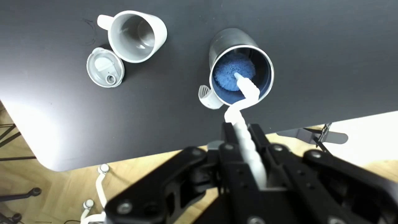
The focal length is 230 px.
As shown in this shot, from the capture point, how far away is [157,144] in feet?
2.075

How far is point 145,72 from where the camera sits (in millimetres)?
548

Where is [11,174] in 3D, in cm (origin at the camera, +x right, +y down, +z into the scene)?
(-142.6, 46.7, 172.9)

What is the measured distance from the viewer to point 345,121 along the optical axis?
142.2 cm

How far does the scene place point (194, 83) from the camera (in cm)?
55.3

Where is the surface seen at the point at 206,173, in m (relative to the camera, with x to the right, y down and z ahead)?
(0.003, 0.031, 0.120)

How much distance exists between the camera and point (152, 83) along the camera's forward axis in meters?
0.558

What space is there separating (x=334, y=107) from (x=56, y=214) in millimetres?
2176

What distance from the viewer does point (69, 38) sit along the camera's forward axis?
0.526 metres

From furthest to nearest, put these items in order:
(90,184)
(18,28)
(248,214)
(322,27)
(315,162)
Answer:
(90,184) > (18,28) > (322,27) > (315,162) > (248,214)

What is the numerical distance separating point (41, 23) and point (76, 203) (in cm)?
170.7

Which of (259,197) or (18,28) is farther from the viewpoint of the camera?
(18,28)

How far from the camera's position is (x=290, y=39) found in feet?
1.635

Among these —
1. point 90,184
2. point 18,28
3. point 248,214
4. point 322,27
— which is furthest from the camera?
point 90,184

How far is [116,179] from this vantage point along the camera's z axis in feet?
5.607

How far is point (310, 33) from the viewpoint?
49.2cm

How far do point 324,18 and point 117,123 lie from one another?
548 millimetres

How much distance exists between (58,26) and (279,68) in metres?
0.511

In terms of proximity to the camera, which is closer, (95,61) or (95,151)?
(95,61)

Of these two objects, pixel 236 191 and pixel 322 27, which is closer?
pixel 236 191

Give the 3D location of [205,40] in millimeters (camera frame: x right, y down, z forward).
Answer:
(12, -162, 510)

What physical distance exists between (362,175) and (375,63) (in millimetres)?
535

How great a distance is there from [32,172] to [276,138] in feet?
5.860
